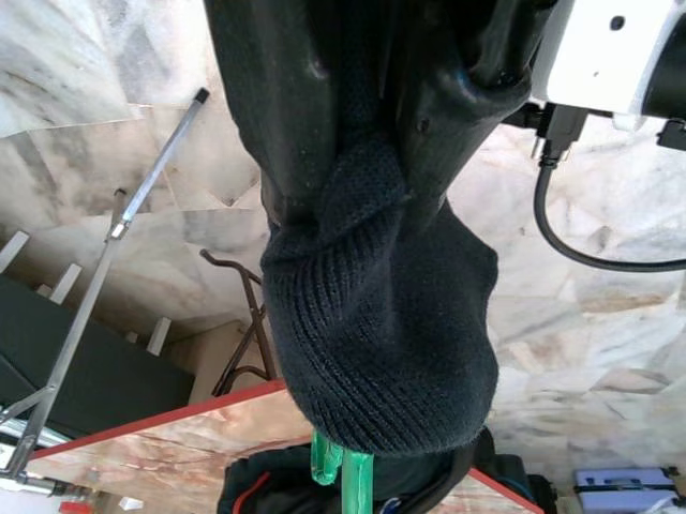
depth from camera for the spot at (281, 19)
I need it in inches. 2.6in
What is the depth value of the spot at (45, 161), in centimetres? 116.5cm
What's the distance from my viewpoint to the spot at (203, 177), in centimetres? 116.5cm
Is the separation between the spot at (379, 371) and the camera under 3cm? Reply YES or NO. NO
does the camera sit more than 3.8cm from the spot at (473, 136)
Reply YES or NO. YES
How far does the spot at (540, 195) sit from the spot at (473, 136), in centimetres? 20.6cm
